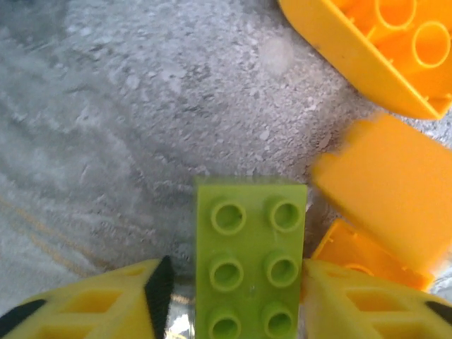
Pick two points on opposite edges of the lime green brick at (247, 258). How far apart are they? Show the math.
Physical size: about 3.0 cm
Opposite edges: (196, 258), (300, 259)
Size in pixels = sqrt((300 - 196)^2 + (259 - 258)^2) = 104 px
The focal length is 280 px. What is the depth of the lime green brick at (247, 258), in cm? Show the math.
Depth = focal length * physical size / size in pixels = 280 * 3.0 / 104 = 8.1 cm
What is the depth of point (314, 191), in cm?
10.1
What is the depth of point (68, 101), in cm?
8.2
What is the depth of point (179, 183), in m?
0.09
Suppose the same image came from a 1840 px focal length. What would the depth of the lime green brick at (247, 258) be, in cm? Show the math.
Depth = focal length * physical size / size in pixels = 1840 * 3.0 / 104 = 53.1 cm
